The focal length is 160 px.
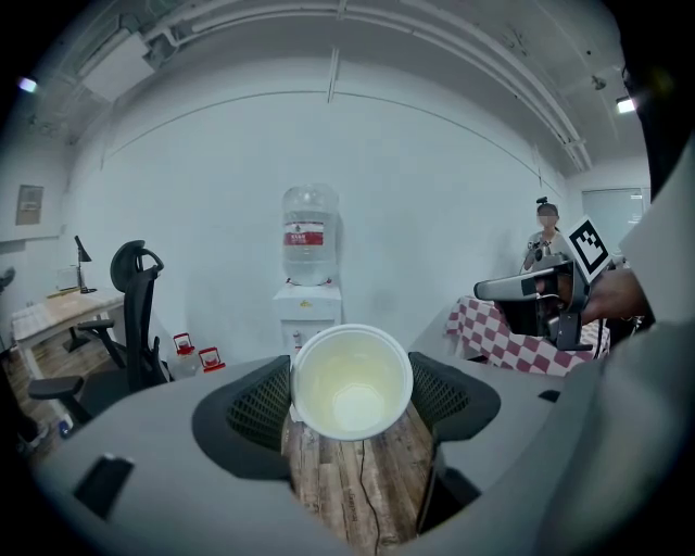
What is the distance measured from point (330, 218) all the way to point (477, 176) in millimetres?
1218

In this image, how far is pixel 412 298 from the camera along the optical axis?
103.0 cm

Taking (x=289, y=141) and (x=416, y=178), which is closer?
(x=289, y=141)

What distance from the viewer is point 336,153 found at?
823 mm

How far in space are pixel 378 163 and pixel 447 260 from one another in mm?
773

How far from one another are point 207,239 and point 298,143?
78.0cm

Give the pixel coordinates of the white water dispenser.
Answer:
[305,315]

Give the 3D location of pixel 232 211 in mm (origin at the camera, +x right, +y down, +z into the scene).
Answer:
(-673, -386, 793)

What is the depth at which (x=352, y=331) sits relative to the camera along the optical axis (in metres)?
0.10

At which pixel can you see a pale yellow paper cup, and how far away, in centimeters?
[351, 380], 9.2 centimeters

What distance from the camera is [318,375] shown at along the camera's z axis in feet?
0.29

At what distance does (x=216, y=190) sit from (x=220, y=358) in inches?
43.84

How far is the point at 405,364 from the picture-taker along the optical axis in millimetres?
82

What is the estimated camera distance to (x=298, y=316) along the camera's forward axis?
0.67 m

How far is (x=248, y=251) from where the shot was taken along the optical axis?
2.766 ft

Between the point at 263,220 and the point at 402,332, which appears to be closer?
the point at 263,220

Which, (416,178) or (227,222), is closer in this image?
(227,222)

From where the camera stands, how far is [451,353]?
1.19 meters

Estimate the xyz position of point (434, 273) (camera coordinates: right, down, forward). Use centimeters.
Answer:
(57.0, -3.2, 102.3)
